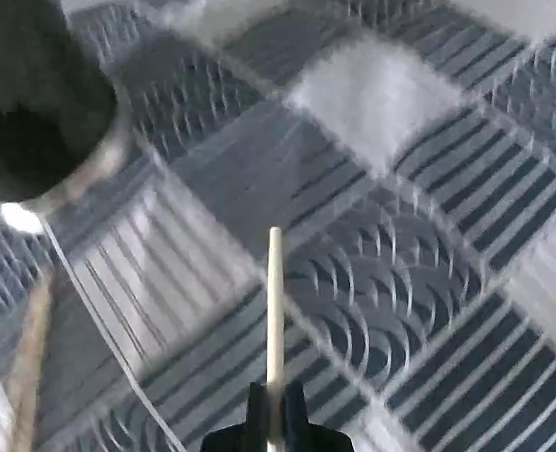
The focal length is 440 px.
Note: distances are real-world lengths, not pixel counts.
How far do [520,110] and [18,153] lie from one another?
26.6 cm

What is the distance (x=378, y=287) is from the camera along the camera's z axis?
17.7cm

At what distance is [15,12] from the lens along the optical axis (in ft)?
0.520

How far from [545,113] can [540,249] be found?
8.4cm

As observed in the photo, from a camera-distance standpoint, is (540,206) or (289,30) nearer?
(540,206)

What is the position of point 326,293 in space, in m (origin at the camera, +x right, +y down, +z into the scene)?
(0.020, 0.028, 0.181)

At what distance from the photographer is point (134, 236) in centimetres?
21.5

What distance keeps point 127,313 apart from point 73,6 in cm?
33.7

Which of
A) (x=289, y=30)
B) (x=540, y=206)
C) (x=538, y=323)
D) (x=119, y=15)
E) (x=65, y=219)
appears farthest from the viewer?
(x=119, y=15)

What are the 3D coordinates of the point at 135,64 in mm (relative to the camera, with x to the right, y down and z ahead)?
(-99, -117, 285)

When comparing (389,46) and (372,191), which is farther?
(389,46)

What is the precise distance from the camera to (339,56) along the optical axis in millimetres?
244

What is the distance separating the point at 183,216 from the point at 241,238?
3.5cm

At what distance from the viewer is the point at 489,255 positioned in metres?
0.174

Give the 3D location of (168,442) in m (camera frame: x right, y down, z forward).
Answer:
(-0.047, 0.091, 0.164)

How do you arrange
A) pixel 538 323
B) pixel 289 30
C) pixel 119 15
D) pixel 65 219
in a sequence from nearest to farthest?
1. pixel 538 323
2. pixel 65 219
3. pixel 289 30
4. pixel 119 15

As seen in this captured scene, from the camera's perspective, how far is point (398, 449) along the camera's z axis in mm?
146

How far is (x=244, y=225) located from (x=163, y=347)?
0.220 feet

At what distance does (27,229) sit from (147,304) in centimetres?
10.8

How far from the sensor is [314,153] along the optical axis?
215mm

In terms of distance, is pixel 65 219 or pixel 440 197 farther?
pixel 65 219

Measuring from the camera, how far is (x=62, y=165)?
22.4cm

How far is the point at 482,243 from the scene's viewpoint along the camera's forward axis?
177mm
